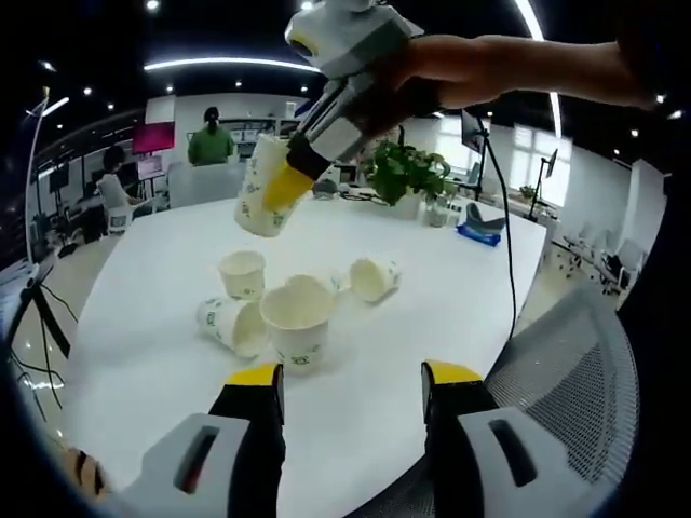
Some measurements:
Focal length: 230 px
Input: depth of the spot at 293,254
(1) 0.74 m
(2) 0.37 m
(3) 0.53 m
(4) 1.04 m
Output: (3) 0.53 m
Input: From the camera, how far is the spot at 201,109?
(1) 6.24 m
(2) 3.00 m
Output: (2) 3.00 m
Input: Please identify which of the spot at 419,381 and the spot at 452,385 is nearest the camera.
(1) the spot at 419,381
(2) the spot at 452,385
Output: (2) the spot at 452,385
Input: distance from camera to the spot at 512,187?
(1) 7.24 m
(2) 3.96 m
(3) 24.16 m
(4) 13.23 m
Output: (2) 3.96 m
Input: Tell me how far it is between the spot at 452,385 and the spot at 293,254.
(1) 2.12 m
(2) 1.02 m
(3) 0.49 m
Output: (3) 0.49 m
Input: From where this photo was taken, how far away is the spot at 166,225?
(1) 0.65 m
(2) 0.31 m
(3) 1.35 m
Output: (1) 0.65 m
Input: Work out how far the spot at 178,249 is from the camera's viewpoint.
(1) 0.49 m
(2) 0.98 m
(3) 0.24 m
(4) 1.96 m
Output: (1) 0.49 m
